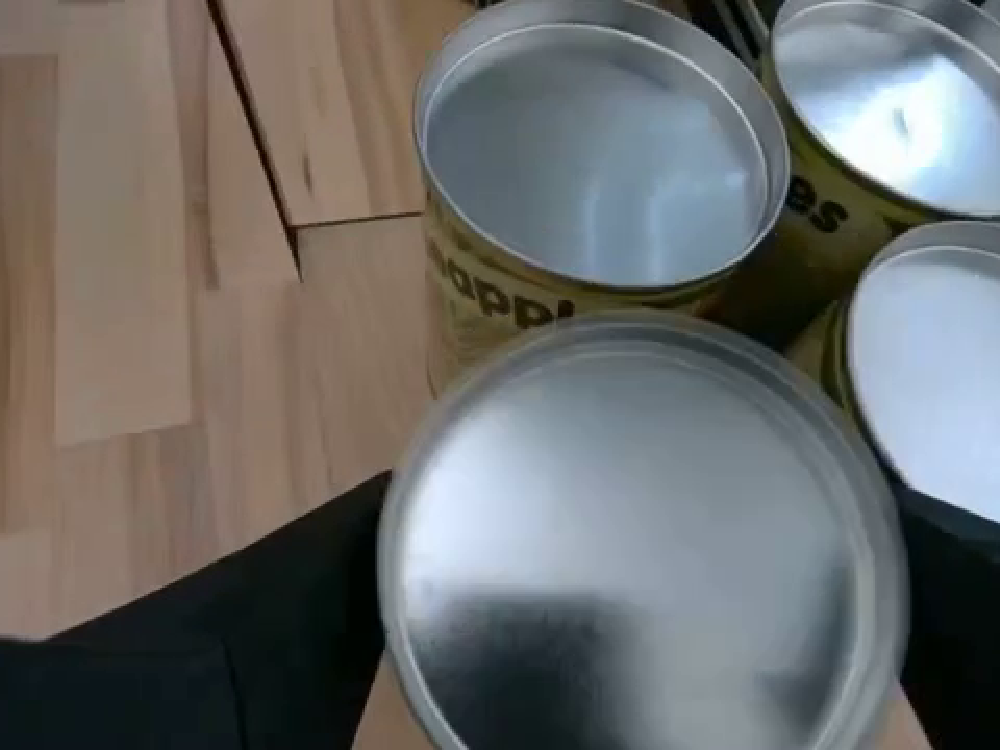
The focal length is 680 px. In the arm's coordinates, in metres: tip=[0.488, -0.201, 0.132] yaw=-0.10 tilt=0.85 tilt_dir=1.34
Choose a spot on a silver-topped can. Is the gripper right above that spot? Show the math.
Silver-topped can: pixel (642, 530)
Spot straight below the gripper: (640, 492)
Gap right in the picture ≈ -0.006 m
Gap up in the picture ≈ -0.013 m
Picture right, in the arm's axes = (cos(yaw), sin(yaw)) = (cos(-0.10), sin(-0.10)) = (0.995, -0.100)
Picture up, in the arm's axes = (-sin(yaw), cos(yaw)) = (0.100, 0.995)
Move = gap right * picture right + gap up * picture up = -0.006 * (0.995, -0.100) + (-0.013) * (0.100, 0.995) = (-0.007, -0.012) m
Target = tip + move = (0.488, -0.201) + (-0.007, -0.012) = (0.481, -0.213) m
Length of the move = sqrt((-0.007)^2 + (-0.012)^2) = 0.014 m
Lined up (within 0.02 m)? 0.014 < 0.02, so yes
